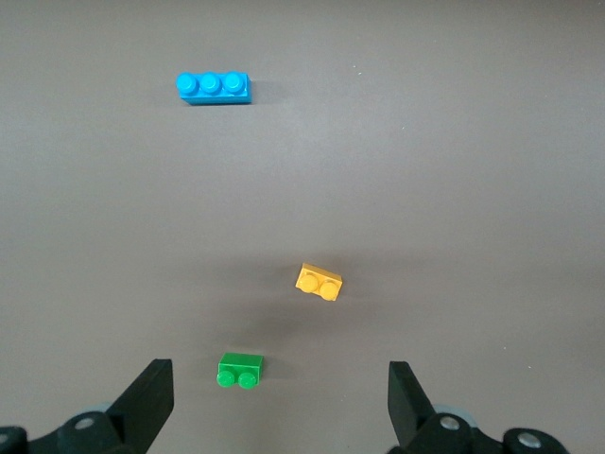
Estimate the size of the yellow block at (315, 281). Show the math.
Actual size ~ 6.0 cm
Opposite edges: (298, 275), (338, 289)
Size in the image = sqrt((338 - 298)**2 + (289 - 275)**2) = 42 px
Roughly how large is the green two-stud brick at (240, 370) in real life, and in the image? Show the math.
Actual size ~ 6.4 cm
Opposite edges: (218, 368), (261, 373)
Size in the image = sqrt((261 - 218)**2 + (373 - 368)**2) = 43 px
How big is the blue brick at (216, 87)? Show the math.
Actual size ~ 9.6 cm
Opposite edges: (178, 89), (251, 87)
Size in the image = sqrt((251 - 178)**2 + (89 - 87)**2) = 73 px
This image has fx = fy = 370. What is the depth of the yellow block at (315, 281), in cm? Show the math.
Depth = focal length * actual size / size in the image = 370 * 6.0 / 42 = 52.9 cm
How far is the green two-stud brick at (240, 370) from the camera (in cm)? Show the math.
Depth = focal length * actual size / size in the image = 370 * 6.4 / 43 = 55.1 cm
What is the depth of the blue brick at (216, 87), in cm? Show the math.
Depth = focal length * actual size / size in the image = 370 * 9.6 / 73 = 48.7 cm
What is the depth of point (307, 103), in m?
0.54
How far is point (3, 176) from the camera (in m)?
0.55
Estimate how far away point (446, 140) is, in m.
0.54
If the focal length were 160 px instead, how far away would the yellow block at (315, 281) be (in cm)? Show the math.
Depth = focal length * actual size / size in the image = 160 * 6.0 / 42 = 22.9 cm
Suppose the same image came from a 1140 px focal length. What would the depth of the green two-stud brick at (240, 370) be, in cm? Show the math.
Depth = focal length * actual size / size in the image = 1140 * 6.4 / 43 = 169.7 cm
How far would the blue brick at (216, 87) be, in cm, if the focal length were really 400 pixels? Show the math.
Depth = focal length * actual size / size in the image = 400 * 9.6 / 73 = 52.6 cm
